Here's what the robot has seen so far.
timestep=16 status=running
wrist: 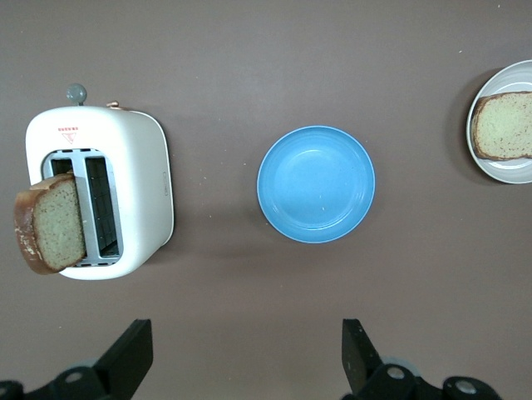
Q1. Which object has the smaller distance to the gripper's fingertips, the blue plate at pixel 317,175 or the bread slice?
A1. the bread slice

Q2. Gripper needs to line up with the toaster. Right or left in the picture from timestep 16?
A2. left

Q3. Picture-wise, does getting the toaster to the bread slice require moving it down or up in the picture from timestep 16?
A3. down

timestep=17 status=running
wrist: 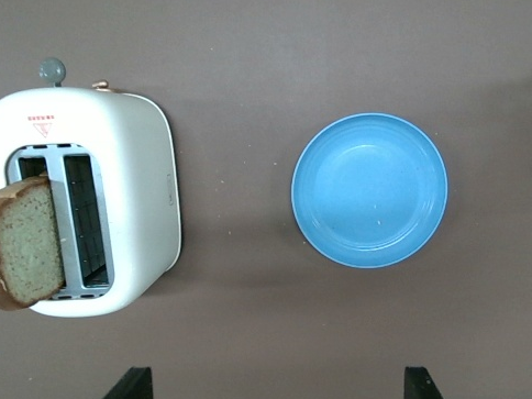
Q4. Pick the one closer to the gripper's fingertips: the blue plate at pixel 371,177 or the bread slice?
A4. the bread slice

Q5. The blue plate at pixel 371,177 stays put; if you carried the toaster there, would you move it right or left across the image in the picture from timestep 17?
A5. right

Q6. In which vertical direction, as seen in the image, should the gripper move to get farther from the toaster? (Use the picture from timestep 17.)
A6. down

